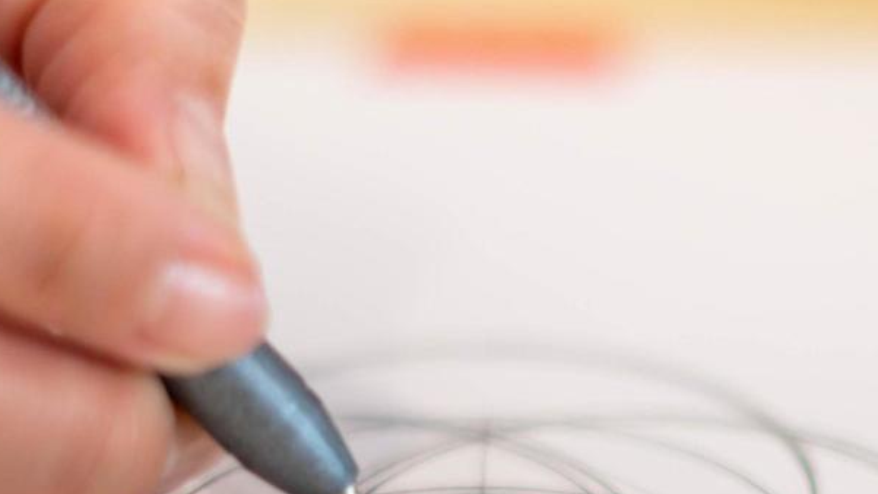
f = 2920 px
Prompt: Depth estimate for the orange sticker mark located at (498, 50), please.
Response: 32.6 cm.

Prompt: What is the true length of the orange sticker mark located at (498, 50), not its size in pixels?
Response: 2.6 cm.

